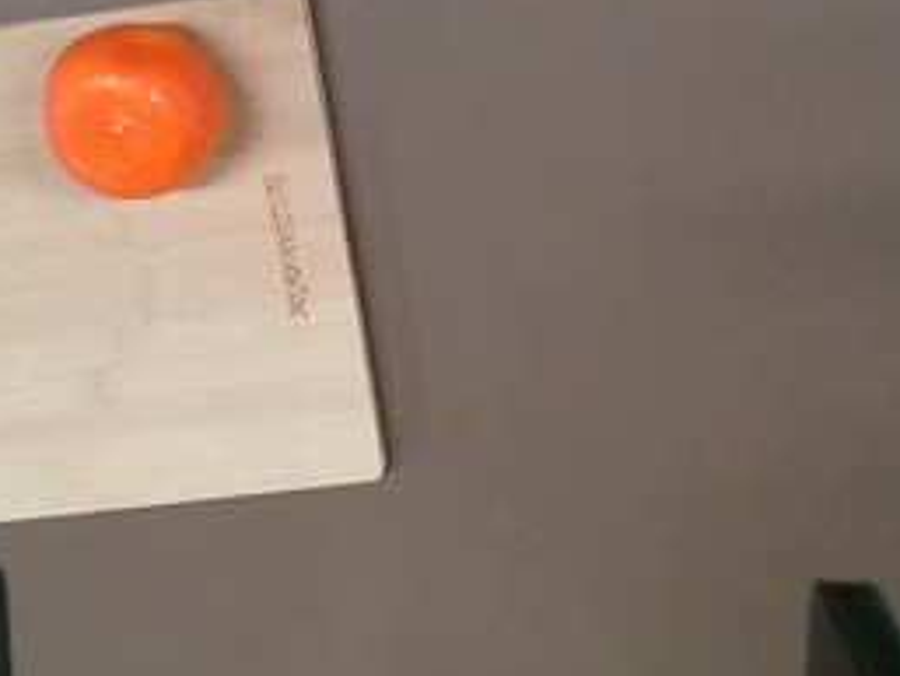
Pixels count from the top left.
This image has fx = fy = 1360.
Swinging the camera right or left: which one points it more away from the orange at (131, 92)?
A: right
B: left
A
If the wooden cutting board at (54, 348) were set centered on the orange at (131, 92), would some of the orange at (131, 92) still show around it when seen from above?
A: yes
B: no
B
